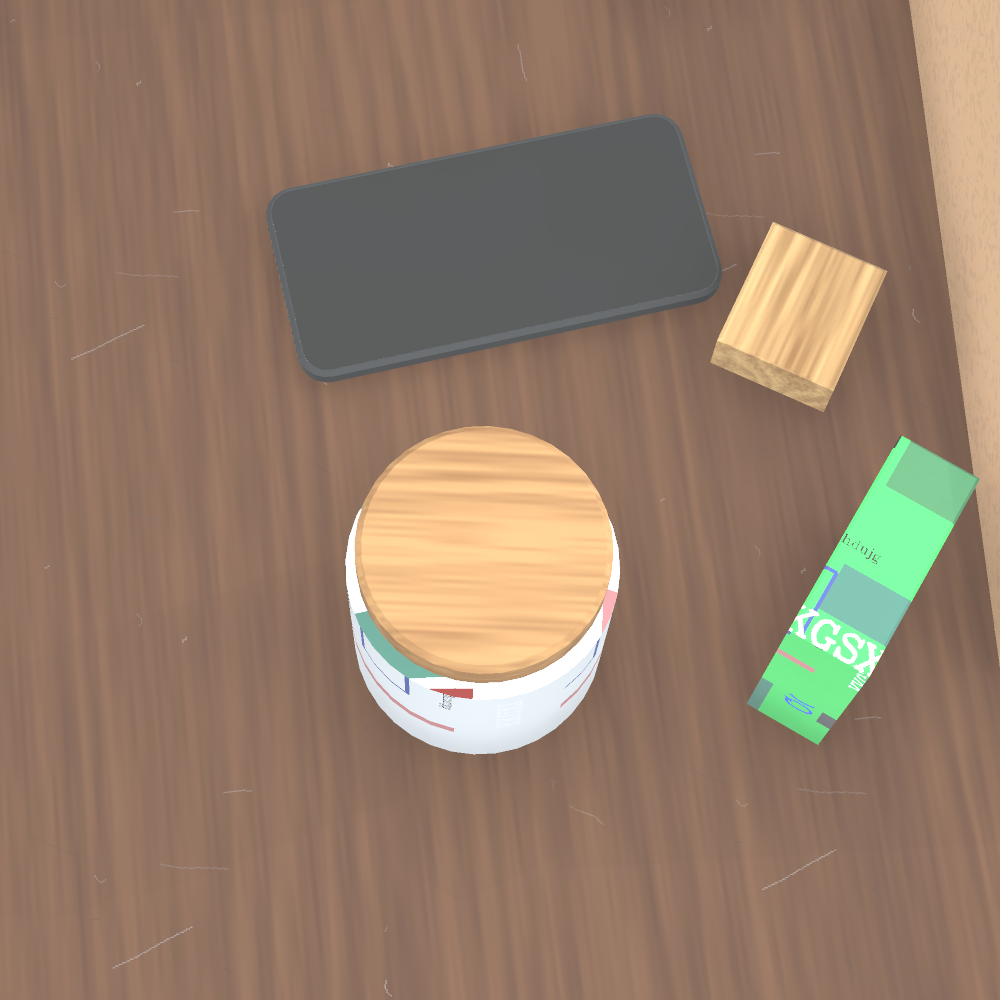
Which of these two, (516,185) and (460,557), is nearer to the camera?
(460,557)

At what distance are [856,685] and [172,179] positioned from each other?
12.05 inches

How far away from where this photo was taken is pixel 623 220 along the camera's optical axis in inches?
30.66

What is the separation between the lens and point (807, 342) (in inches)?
29.55

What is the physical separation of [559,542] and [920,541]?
106 millimetres

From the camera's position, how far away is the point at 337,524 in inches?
29.51

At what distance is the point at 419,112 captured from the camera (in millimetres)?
799

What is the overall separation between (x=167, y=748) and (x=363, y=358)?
0.481 ft

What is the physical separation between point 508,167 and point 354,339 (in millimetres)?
84

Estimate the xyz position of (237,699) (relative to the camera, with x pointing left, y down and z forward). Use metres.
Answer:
(0.086, 0.065, 0.730)

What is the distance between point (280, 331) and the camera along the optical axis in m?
0.771

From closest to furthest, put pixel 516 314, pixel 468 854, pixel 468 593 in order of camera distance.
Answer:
pixel 468 593, pixel 468 854, pixel 516 314

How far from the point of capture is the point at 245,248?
2.561 ft

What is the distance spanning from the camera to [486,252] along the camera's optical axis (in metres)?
0.773

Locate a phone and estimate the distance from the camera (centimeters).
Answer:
(491, 247), 77.4 centimeters

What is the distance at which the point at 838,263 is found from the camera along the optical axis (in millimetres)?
760

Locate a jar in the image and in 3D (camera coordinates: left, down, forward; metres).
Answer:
(481, 588), at (0.005, 0.025, 0.638)

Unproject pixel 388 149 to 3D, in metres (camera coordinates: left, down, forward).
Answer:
(0.040, -0.124, 0.794)
